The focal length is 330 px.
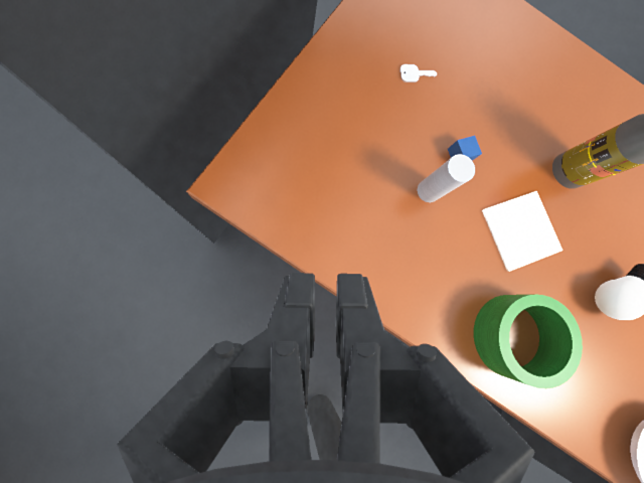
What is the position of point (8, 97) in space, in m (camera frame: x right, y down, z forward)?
(-1.114, -0.513, 1.186)

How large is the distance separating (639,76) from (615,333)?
184.6 cm

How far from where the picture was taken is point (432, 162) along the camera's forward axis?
43.7 cm

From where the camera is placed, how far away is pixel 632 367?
1.402ft

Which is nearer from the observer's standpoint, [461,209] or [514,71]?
[461,209]

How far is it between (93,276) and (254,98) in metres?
0.85

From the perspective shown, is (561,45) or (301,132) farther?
(561,45)

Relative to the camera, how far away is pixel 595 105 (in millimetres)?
487

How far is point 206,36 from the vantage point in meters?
0.48

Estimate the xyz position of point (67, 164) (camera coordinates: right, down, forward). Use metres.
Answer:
(-0.895, -0.271, 1.176)

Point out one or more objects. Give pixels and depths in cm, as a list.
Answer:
- bottle (602, 155): 39.1 cm
- cube (465, 148): 41.8 cm
- tile (521, 230): 43.4 cm
- key (414, 73): 45.1 cm
- bulb (623, 295): 39.4 cm
- cylinder (446, 178): 35.9 cm

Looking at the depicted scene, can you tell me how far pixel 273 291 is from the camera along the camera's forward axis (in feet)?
3.93

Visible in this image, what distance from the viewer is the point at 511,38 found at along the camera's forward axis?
487mm

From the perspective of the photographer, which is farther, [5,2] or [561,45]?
[561,45]

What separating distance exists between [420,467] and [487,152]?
116.4cm

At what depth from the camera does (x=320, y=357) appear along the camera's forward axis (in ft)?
3.88

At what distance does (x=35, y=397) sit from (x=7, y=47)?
1.20 metres

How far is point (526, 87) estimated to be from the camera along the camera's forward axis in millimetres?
476
